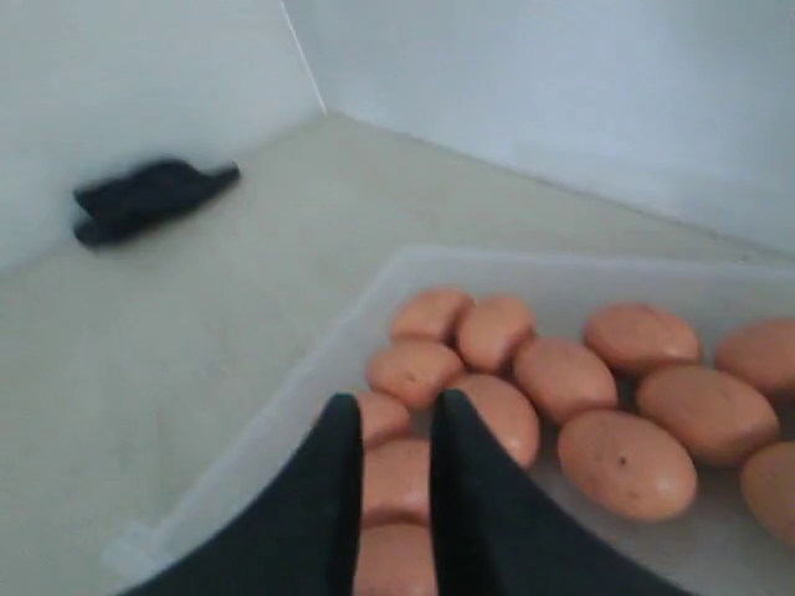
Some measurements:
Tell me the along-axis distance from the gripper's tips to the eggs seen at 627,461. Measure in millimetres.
Around 105mm to go.
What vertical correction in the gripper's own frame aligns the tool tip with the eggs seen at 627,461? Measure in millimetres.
Move the gripper 87mm down.
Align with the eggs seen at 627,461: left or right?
Pretty sure it's right.
